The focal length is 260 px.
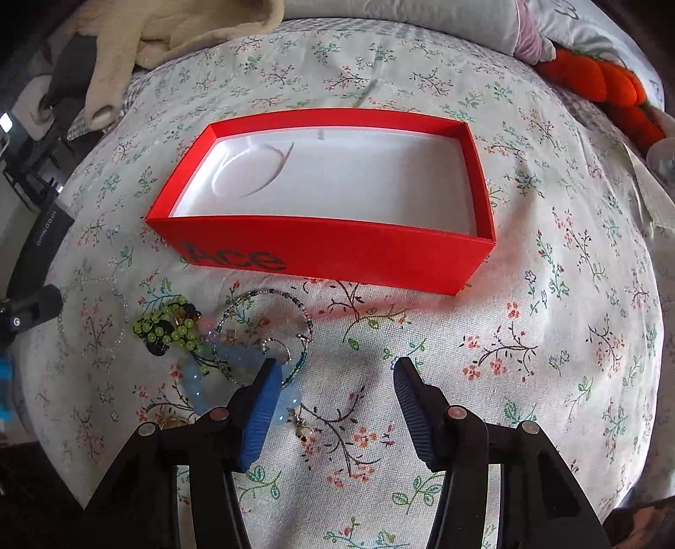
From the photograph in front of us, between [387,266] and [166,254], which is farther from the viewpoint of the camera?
[166,254]

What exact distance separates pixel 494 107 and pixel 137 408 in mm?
479

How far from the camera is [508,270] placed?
0.140 m

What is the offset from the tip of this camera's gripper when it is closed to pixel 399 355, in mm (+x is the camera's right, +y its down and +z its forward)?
(31, -6, 3)

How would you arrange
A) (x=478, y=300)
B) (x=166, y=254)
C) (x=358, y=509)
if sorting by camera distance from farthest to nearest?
(x=166, y=254) → (x=478, y=300) → (x=358, y=509)

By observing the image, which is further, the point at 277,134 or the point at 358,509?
the point at 277,134

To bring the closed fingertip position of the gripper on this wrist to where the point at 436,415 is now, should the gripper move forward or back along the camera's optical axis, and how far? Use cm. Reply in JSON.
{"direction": "back", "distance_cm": 5.0}

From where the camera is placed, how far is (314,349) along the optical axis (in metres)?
0.134

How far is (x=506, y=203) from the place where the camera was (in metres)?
0.165

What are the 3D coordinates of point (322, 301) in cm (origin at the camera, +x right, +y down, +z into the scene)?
(-0.9, 0.3, 14.5)

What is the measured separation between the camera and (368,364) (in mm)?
134

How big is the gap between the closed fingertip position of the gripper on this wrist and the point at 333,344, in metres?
0.013

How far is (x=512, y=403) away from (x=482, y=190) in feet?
0.393

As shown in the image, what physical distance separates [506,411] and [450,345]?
5.7 centimetres

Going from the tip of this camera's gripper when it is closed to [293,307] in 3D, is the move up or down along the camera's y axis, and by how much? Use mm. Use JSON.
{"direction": "up", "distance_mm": 31}

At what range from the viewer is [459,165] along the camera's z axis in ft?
0.398

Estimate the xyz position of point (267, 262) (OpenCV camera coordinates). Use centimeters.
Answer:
(-4.0, -1.9, 14.1)

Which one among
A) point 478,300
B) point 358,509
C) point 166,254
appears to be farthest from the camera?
point 166,254

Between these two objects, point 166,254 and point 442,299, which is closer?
point 442,299

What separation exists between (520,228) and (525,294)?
2.20 inches

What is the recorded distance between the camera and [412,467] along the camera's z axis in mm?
112

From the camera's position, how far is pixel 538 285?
13.4cm

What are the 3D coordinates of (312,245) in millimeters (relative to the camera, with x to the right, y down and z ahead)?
(-12, -23, 117)

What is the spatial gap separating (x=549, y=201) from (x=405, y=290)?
167 millimetres

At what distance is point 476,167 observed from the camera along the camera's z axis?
4.15 inches

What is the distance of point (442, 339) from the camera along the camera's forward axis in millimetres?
130

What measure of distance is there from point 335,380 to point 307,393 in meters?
0.016
